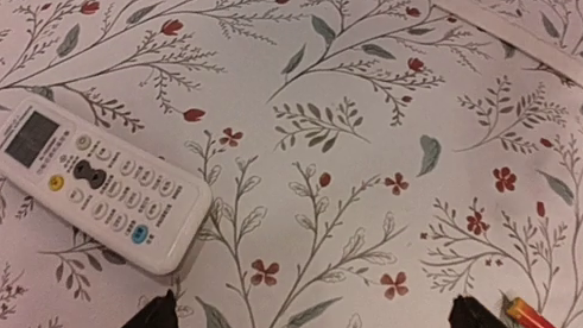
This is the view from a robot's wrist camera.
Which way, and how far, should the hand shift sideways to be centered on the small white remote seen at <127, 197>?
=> 0.084 m to the left
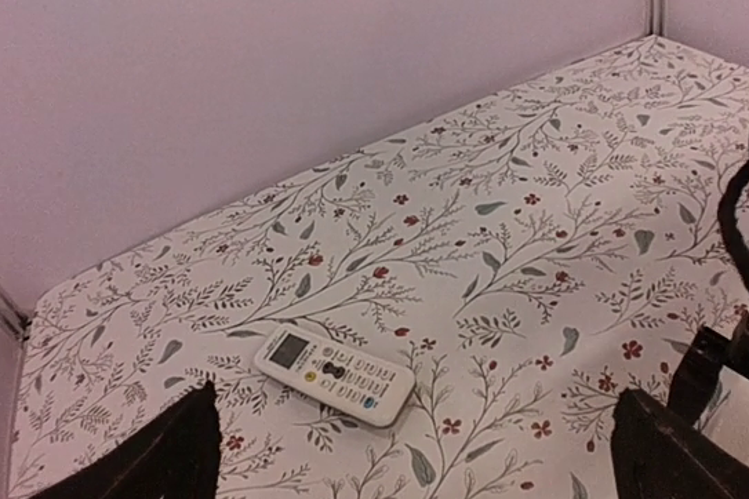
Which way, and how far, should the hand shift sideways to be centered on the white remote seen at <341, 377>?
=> 0.055 m to the left
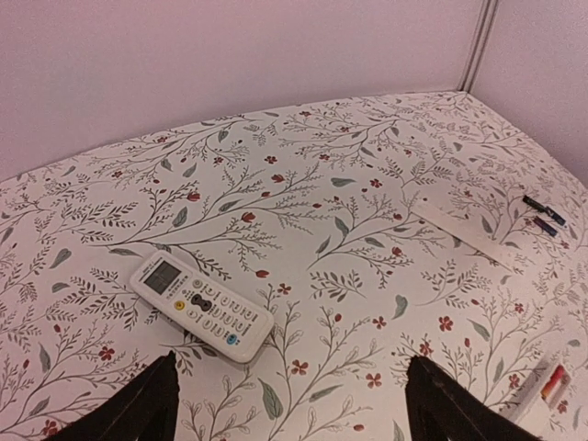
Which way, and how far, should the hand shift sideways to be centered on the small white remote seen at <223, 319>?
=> 0.054 m to the left
